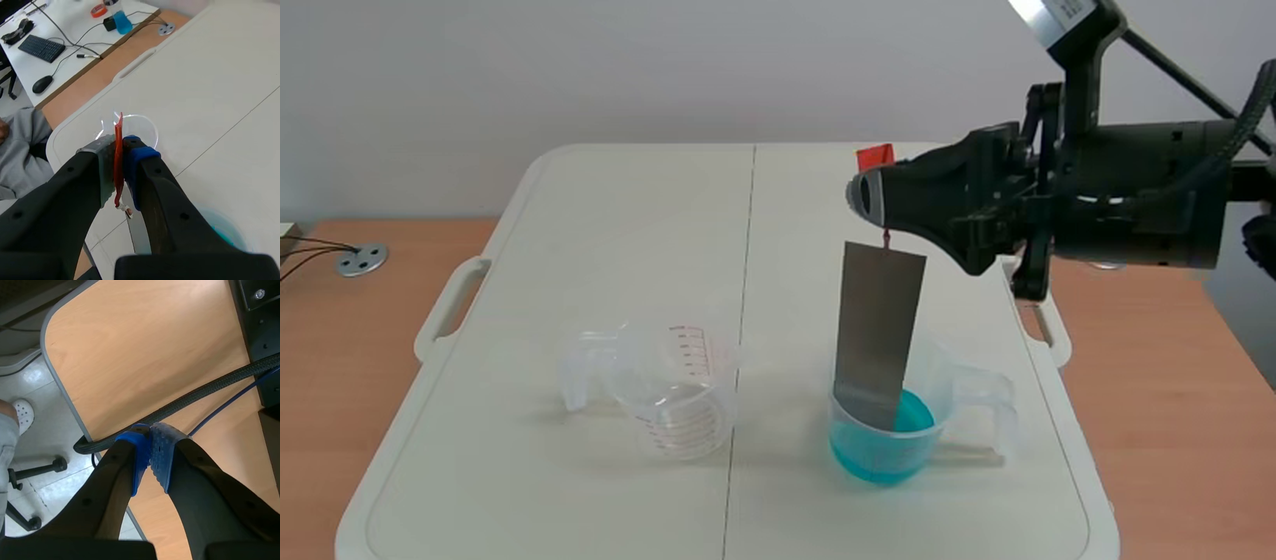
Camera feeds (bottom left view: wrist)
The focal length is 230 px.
Camera-wise, the spot at 106,530 or the wooden desk at 163,356, which is closer?

It looks like the spot at 106,530 is nearer.

Find the depth of the spot at 164,539.

About 15.0 inches from the camera.

Give me the depth of the spot at 212,376.

About 12.0 inches.

distance from camera to the spot at 41,469?

I'd say 39.5 inches.

